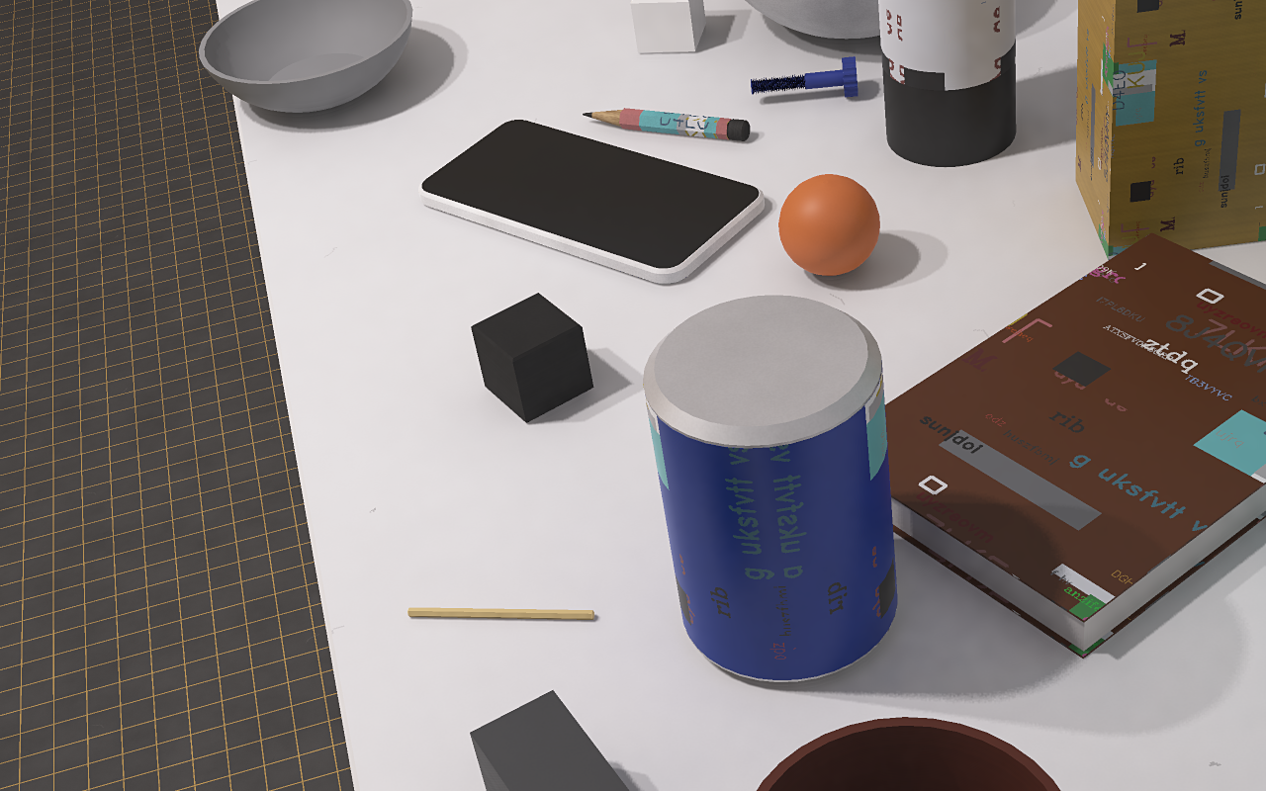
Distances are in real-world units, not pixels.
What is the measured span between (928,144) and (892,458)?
22.5 cm

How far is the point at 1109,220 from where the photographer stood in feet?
2.461

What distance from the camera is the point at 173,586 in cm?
189.2

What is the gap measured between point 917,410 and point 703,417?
15.7 centimetres

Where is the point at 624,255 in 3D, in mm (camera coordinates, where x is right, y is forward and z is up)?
(-4, 800, 61)

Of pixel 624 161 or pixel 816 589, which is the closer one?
pixel 816 589

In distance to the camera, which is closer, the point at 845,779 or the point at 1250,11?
the point at 845,779

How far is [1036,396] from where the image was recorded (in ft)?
2.208

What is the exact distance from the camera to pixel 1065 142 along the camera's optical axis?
2.751 ft

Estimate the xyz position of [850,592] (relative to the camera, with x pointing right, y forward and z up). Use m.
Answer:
(0.069, 0.581, -0.063)

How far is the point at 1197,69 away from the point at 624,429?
0.262m

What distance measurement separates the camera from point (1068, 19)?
36.56 inches

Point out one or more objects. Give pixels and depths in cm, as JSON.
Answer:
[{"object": "ball", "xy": [829, 224], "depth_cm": 75.2}, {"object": "can", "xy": [775, 484], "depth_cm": 54.5}]

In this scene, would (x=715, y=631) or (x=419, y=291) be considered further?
(x=419, y=291)

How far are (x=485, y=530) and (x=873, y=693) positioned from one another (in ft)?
0.548

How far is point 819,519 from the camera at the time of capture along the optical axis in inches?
21.93

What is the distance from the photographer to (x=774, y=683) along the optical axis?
0.604 meters

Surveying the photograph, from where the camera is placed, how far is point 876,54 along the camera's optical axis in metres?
0.927
